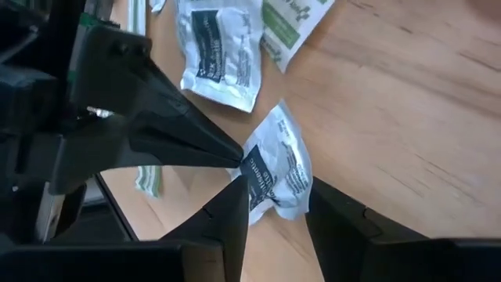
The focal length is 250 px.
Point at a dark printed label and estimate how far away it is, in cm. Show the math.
Position in the image: (257, 174)
Opposite edges: (251, 149), (263, 199)
Size in pixels = √((263 − 251)² + (199 − 149)²) = 51 px
Real size ≈ 2.5 cm
Depth = focal length × real size / size in pixels = 250 × 2.5 / 51 = 12.3 cm
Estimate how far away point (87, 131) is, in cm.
10.7
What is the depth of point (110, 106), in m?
0.110
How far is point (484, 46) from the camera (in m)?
0.067
